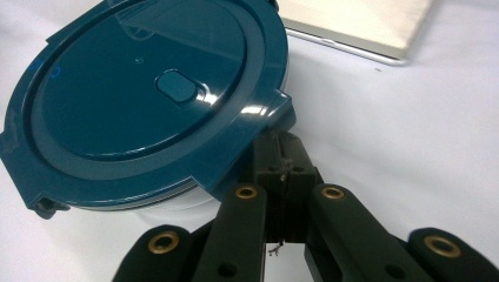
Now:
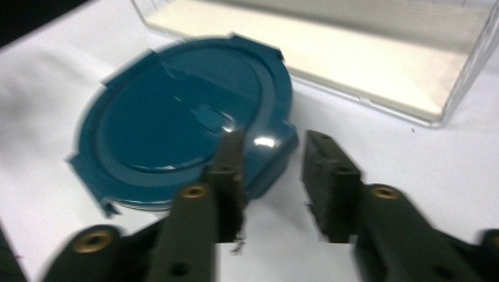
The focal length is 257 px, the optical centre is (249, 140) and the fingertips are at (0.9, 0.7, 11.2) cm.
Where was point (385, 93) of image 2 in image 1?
[350, 31]
